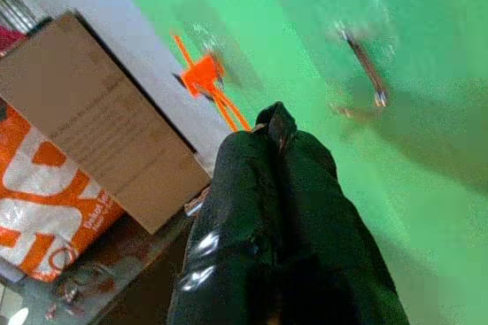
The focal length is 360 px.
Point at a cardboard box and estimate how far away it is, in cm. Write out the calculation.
Location: (58, 76)
Opposite edges: (66, 154), (135, 85)
Span in pixels = sqrt((135 - 66)**2 + (154 - 85)**2) = 98 px
True span ~ 15.8 cm
Depth = focal length * true span / span in pixels = 360 * 15.8 / 98 = 58.0 cm
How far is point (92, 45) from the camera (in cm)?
56.1
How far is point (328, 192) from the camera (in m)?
0.069
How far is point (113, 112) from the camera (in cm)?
59.0
